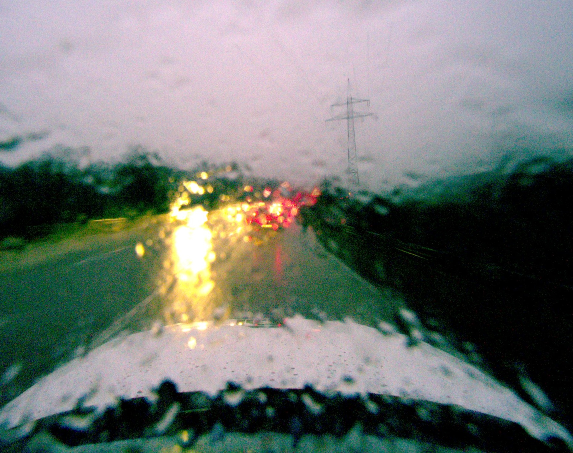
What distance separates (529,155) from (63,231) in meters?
20.0

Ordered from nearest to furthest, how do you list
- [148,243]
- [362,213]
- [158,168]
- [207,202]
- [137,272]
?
1. [137,272]
2. [148,243]
3. [362,213]
4. [158,168]
5. [207,202]

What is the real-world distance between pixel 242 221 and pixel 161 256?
5.34m

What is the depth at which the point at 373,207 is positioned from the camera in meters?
18.9

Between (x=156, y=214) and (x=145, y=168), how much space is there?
39.1 ft

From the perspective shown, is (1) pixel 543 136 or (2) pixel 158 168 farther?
(2) pixel 158 168

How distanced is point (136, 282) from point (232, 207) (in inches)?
1750

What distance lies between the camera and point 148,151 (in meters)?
34.7

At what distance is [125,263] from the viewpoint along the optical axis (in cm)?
738

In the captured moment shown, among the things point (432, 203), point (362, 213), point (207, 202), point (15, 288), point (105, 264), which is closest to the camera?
point (15, 288)

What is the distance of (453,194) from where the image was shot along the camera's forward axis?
12722mm

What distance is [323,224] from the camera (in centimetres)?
1832

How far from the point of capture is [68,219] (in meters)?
14.9

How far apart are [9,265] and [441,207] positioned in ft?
47.5

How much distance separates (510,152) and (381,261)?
7119 mm

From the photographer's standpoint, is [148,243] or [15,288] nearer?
[15,288]

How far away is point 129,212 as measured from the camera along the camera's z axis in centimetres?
2189

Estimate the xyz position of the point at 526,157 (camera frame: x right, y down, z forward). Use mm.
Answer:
(7201, -2105, 9920)

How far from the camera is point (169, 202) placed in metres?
30.1

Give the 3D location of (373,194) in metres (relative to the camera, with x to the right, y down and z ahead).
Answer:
(5.47, -2.09, 20.21)

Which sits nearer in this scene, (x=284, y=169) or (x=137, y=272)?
(x=137, y=272)

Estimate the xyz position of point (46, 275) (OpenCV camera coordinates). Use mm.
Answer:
(-5346, 1078, 6404)

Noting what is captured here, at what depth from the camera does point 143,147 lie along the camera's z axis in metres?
34.3
